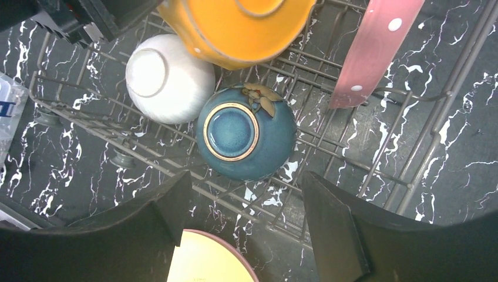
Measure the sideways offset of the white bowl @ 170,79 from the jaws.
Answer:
left 3.4 in
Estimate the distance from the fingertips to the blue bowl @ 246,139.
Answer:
4.3 in
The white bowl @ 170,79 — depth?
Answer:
11.3 in
